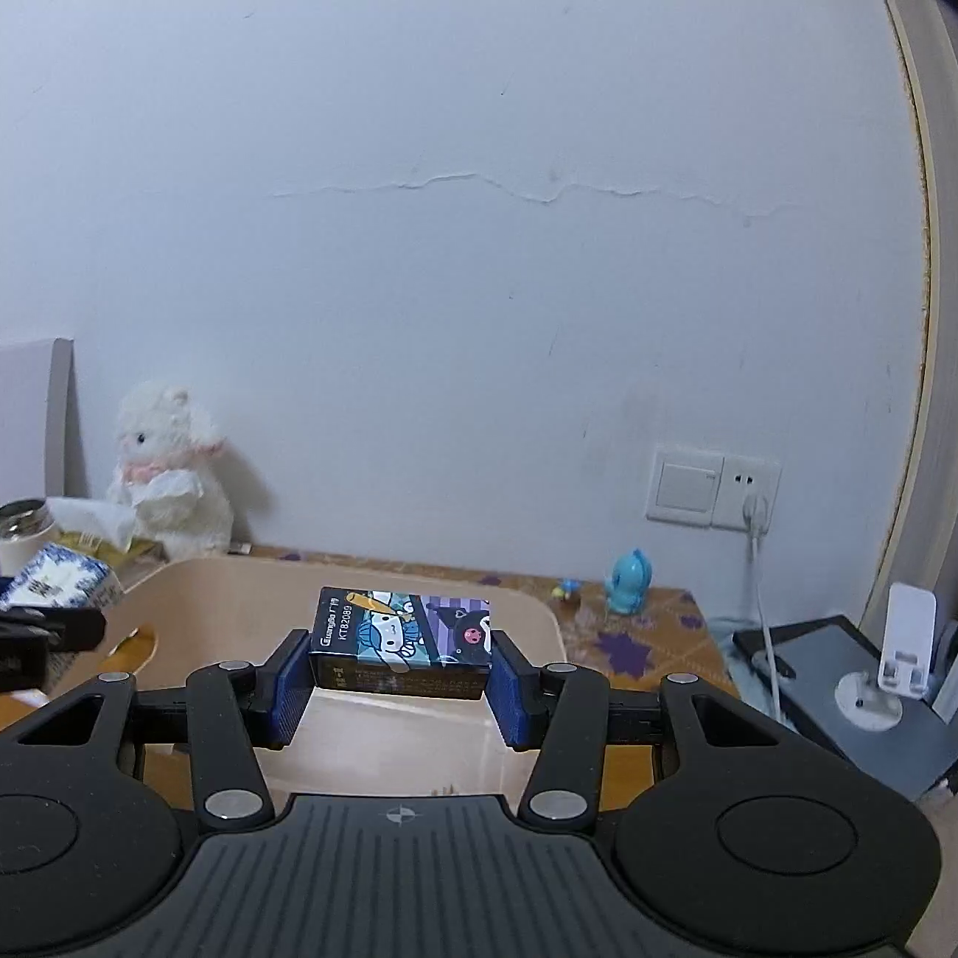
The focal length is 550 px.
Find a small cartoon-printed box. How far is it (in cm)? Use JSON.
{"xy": [404, 638], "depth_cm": 13.2}
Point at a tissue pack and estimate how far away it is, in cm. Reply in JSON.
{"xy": [57, 583], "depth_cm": 20.3}
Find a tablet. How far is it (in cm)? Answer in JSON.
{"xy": [827, 707], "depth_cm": 44.0}
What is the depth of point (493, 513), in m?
0.65
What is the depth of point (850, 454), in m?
0.53
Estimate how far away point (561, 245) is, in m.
0.53
